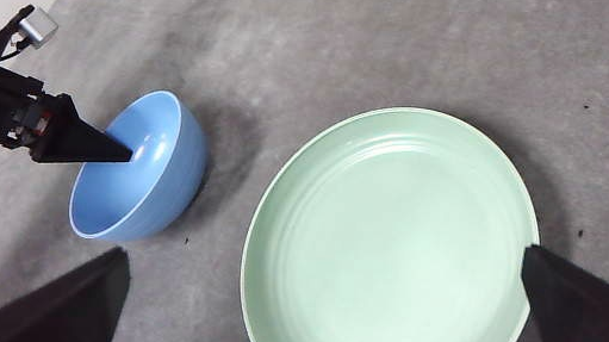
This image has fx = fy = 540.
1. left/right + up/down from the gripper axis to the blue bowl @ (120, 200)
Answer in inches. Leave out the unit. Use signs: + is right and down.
[-7.2, 6.3]
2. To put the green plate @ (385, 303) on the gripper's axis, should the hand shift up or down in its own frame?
down
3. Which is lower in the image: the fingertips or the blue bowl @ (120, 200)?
the fingertips
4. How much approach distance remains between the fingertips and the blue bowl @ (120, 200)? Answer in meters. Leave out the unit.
0.327
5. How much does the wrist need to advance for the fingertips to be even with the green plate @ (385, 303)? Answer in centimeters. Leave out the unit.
17.4
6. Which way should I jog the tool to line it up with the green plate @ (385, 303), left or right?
right
